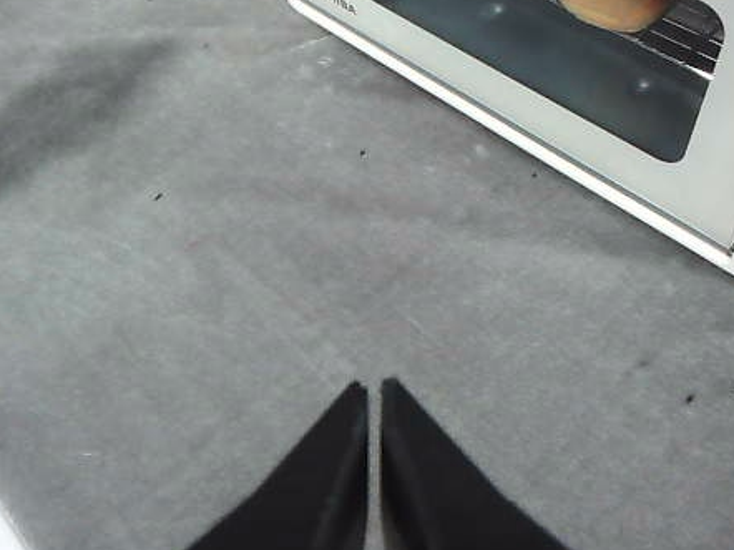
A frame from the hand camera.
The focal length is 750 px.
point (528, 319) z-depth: 370mm
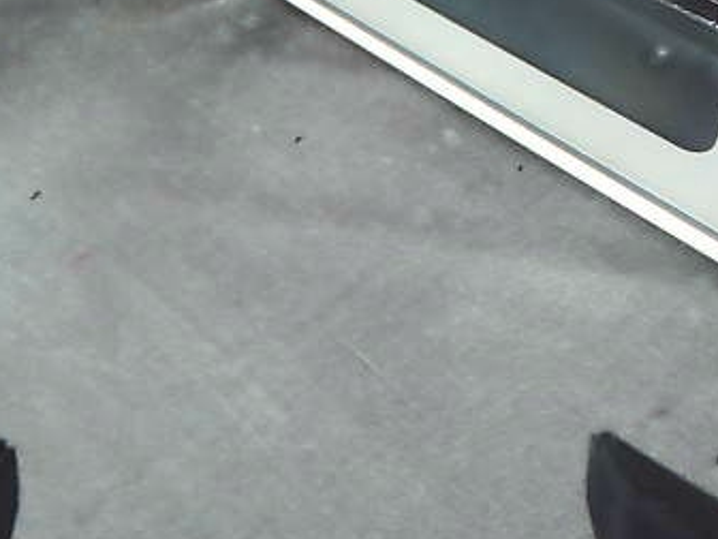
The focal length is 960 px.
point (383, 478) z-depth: 352mm
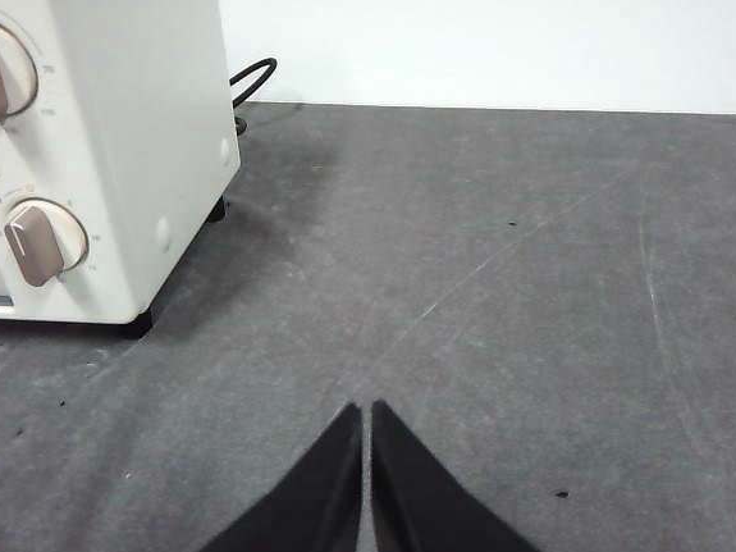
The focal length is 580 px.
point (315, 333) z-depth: 330mm
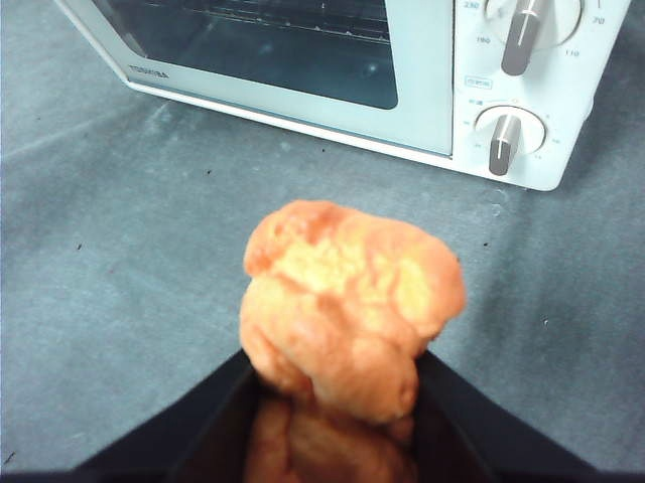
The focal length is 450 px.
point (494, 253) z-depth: 299mm
